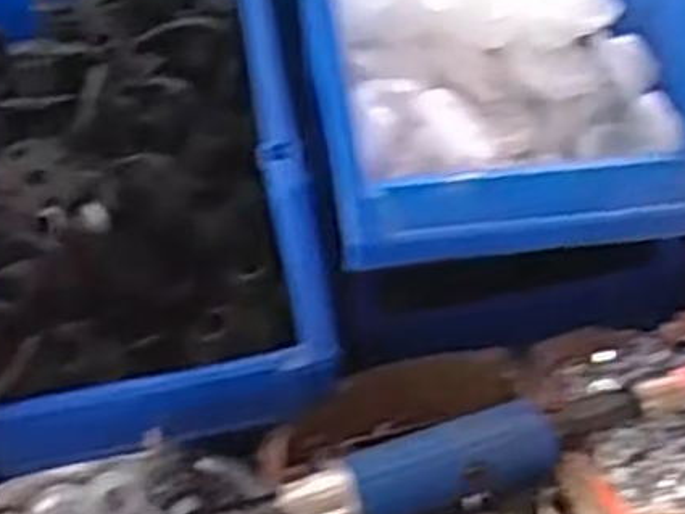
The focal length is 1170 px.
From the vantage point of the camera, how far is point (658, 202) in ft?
1.861

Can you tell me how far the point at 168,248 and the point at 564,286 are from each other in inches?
8.95

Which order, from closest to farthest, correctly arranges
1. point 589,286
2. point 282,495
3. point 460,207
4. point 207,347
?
1. point 282,495
2. point 460,207
3. point 207,347
4. point 589,286

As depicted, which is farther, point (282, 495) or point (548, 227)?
point (548, 227)

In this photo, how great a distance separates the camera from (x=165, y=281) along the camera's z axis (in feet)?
2.058

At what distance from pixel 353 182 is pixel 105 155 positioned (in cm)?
15.2

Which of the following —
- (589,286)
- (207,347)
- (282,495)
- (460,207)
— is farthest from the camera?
(589,286)

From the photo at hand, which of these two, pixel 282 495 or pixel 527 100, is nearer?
pixel 282 495

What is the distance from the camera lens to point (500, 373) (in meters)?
0.607

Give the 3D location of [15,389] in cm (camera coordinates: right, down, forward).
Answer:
(-15.3, 6.2, 55.7)

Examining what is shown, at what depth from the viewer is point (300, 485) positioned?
1.645ft

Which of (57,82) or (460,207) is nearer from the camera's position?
(460,207)

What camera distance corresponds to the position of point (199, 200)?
64.4cm

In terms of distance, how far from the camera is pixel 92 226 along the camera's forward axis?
60.0 cm

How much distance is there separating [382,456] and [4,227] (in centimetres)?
23.0

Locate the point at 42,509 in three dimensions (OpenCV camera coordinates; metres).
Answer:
(-0.151, 0.128, 0.597)

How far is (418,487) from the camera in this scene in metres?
0.512

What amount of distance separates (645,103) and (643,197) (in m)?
0.059

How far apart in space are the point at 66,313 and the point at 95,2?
0.662ft

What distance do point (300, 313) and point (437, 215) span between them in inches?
3.21

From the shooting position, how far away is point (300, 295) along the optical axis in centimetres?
56.3

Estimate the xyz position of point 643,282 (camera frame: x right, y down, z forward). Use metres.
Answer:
(0.174, 0.015, 0.667)

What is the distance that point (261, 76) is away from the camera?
0.609m
